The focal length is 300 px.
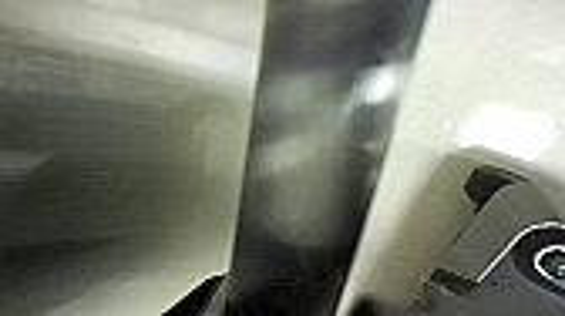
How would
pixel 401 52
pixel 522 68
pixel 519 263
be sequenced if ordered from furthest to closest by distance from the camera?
1. pixel 522 68
2. pixel 519 263
3. pixel 401 52

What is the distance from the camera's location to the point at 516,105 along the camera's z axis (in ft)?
2.167

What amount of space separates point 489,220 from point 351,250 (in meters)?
0.530

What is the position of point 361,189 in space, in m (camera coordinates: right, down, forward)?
(0.021, 0.009, 0.082)

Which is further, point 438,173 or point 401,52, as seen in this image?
point 438,173

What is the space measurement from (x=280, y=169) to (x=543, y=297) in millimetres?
592

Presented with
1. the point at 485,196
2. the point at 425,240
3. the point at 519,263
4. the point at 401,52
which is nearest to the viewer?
the point at 401,52

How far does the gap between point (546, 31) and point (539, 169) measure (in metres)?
0.289

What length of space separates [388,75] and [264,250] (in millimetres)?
58

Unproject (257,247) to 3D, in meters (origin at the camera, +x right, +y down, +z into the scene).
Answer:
(-0.007, 0.026, 0.087)

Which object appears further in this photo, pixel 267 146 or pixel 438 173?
pixel 438 173

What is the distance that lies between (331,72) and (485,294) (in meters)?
0.540

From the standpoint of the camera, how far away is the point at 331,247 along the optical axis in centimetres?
8.7

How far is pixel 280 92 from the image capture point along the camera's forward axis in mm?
74

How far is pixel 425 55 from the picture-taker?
2.240ft

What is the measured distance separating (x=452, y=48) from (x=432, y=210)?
0.381 metres

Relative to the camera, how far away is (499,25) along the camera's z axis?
63.5 cm

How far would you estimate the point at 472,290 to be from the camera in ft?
1.528

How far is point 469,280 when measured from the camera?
0.500m

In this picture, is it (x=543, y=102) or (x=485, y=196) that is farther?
(x=543, y=102)

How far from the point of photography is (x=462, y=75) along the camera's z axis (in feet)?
2.213

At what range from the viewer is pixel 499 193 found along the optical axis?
1.724 feet

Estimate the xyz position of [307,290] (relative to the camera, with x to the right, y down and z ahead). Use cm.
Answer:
(0.8, 4.0, 9.2)
